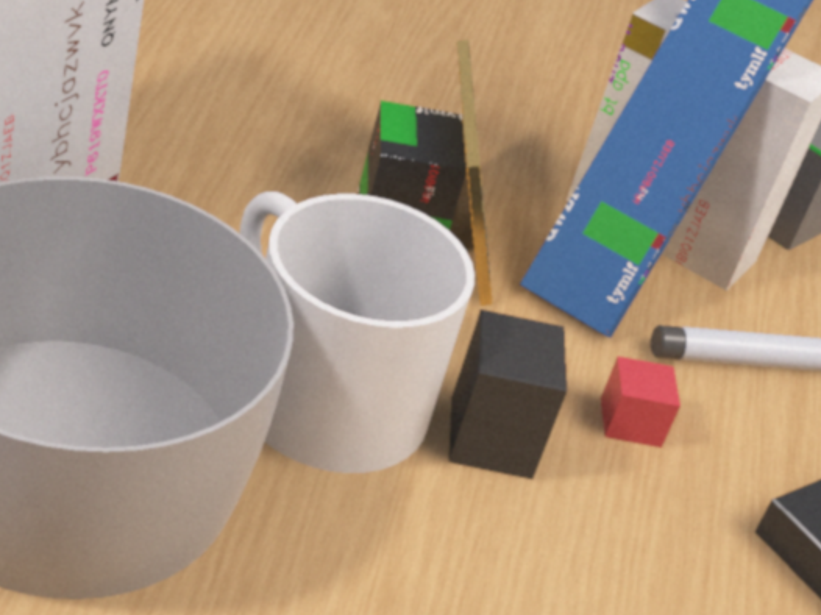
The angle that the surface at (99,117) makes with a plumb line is 0 deg.
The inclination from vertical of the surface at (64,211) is 1 deg.
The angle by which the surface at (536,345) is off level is 0 deg.
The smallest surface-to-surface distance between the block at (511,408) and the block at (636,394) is 34 millimeters.
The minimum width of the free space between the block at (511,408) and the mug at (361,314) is 10 millimeters.
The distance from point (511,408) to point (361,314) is 92 millimeters.
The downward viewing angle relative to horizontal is 38 deg.
